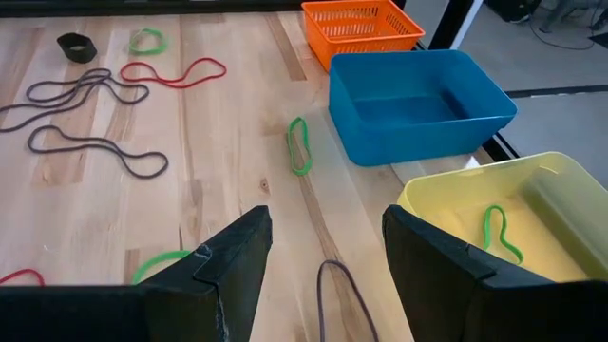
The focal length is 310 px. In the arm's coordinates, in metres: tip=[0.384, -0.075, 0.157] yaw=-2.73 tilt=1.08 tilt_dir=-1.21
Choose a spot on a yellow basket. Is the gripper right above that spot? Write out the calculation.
Yellow basket: at (514, 218)
Going straight down, the gripper lands at: (298, 335)
Gap right in the picture ~ 0.221 m
Gap up in the picture ~ 0.111 m
Picture right, in the arm's axes = (cos(yaw), sin(yaw)) = (cos(-2.73), sin(-2.73)) = (-0.916, -0.400)
Picture up, in the arm's axes = (-sin(yaw), cos(yaw)) = (0.400, -0.916)
Move = gap right * picture right + gap up * picture up = 0.221 * (-0.916, -0.400) + 0.111 * (0.400, -0.916) = (-0.158, -0.190) m
New position = tip + move = (0.384, -0.075) + (-0.158, -0.190) = (0.226, -0.265) m
Distance to move = sqrt((-0.158)**2 + (-0.190)**2) = 0.247 m
Lined up (within 0.02 m)? 0.247 >= 0.02, so no
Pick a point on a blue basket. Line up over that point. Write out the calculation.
Blue basket: at (418, 103)
Going straight down, the gripper lands at: (298, 335)
Gap right in the picture ~ 0.161 m
Gap up in the picture ~ 0.286 m
Picture right, in the arm's axes = (cos(yaw), sin(yaw)) = (cos(-2.73), sin(-2.73)) = (-0.916, -0.400)
Picture up, in the arm's axes = (-sin(yaw), cos(yaw)) = (0.400, -0.916)
Move = gap right * picture right + gap up * picture up = 0.161 * (-0.916, -0.400) + 0.286 * (0.400, -0.916) = (-0.033, -0.326) m
New position = tip + move = (0.384, -0.075) + (-0.033, -0.326) = (0.351, -0.401) m
Distance to move = sqrt((-0.033)**2 + (-0.326)**2) = 0.328 m
Lined up already (within 0.02 m)? 0.328 >= 0.02, so no
